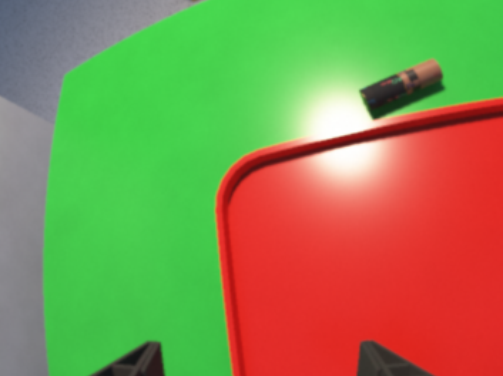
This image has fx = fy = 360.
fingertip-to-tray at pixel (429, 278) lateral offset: Right 0.110 m.
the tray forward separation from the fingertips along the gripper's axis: 0.097 m.
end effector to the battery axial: 0.139 m.
